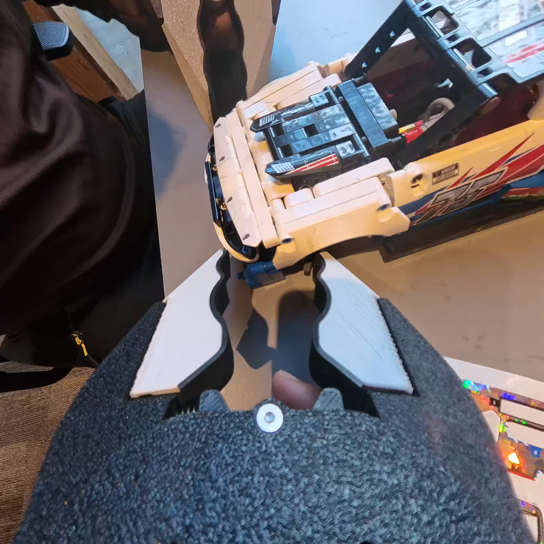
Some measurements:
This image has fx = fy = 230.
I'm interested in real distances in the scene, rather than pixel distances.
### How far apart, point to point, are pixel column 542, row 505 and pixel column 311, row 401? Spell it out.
eleven centimetres

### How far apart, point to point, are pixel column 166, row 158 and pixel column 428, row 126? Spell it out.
twenty-one centimetres

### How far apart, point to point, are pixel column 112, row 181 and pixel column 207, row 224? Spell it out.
nineteen centimetres

